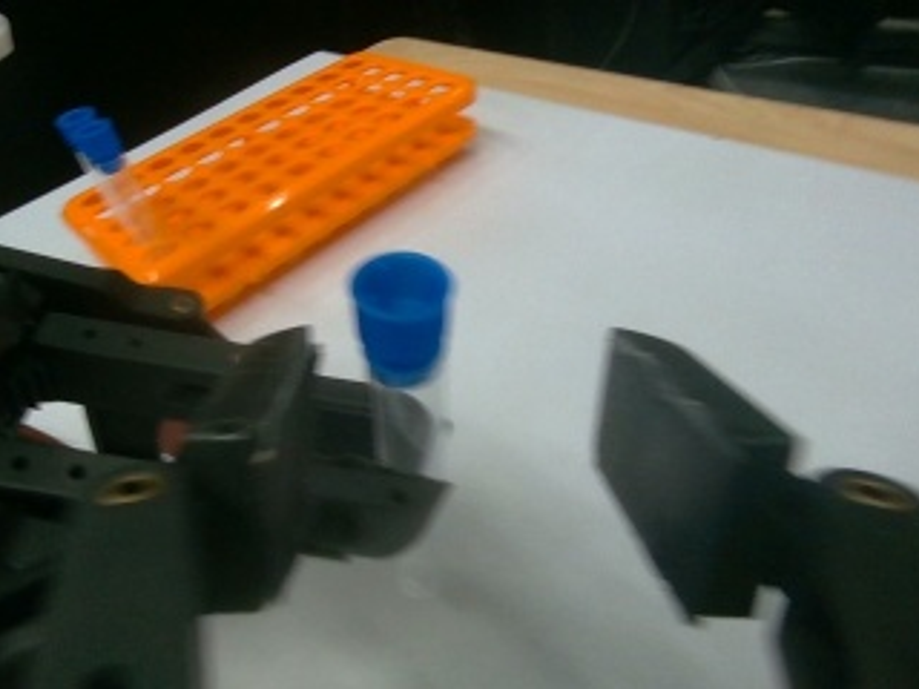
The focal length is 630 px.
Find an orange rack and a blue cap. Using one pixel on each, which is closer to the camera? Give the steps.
Orange rack: at (259, 188), depth ≈ 34.8 cm
Blue cap: at (403, 279), depth ≈ 10.3 cm
Compare the depths: 10.3 < 34.8
Answer: blue cap
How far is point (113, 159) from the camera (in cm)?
27.4
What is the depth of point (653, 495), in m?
0.09
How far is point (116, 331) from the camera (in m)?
0.14
